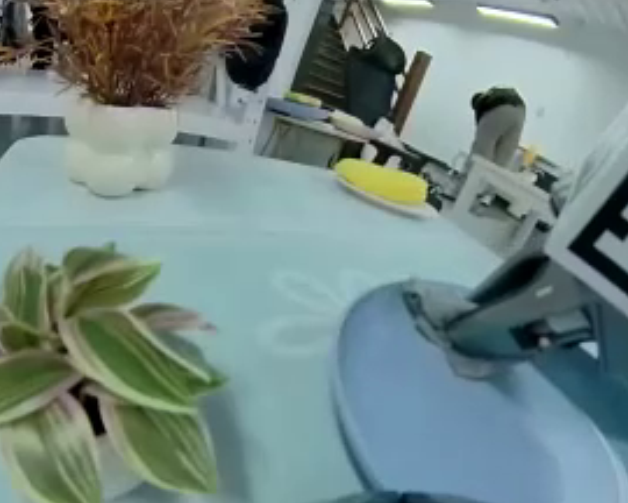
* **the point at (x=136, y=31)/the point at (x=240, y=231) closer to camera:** the point at (x=136, y=31)
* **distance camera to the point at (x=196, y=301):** 22.1 centimeters
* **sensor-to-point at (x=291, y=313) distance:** 23.8 centimeters
